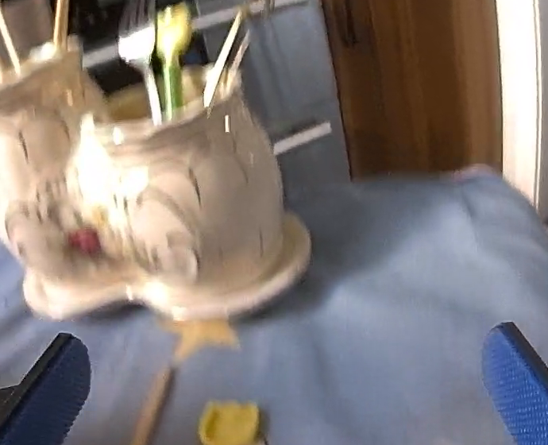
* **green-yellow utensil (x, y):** x=169, y=56
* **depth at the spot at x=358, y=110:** 822 millimetres
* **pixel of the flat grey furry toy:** not found
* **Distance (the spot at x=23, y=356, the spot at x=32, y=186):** 111 millimetres
